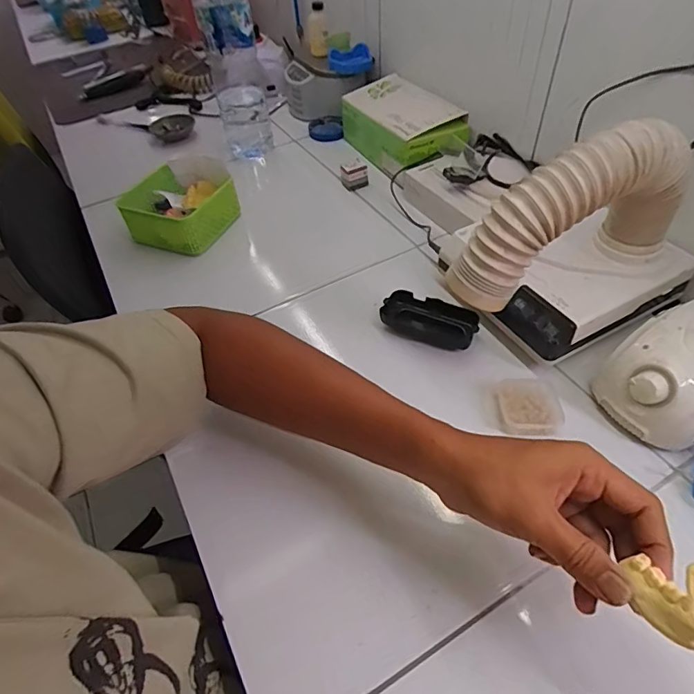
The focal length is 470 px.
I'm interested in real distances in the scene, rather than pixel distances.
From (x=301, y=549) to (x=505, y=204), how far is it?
0.340m

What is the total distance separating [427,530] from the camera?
0.407 metres

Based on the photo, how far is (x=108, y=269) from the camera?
2.892ft

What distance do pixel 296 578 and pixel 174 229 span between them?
49.1 centimetres

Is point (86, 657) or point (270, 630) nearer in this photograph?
point (86, 657)

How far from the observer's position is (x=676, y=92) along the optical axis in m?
0.470

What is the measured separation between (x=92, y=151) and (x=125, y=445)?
1.019 meters

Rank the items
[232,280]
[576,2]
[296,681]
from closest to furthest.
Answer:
[296,681] < [576,2] < [232,280]

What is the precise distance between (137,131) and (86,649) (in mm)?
1025

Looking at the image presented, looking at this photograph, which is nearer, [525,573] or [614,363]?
[525,573]

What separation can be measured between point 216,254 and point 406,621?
0.746 meters

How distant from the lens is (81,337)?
314 mm

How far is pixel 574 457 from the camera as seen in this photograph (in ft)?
0.999

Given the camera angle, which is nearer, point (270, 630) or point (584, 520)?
point (584, 520)

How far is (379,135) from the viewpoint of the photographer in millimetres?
785

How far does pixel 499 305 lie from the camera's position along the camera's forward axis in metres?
0.429

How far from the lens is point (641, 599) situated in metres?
0.263

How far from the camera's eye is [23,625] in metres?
0.221

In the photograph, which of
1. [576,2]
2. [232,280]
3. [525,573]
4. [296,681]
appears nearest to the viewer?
[296,681]

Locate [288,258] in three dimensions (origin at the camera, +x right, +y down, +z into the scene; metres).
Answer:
(-0.120, -0.181, 0.960)

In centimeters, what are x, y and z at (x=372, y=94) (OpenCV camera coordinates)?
(4.6, -45.7, 84.7)

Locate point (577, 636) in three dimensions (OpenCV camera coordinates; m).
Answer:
(0.168, 0.211, 0.340)

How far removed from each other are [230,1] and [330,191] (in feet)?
1.049
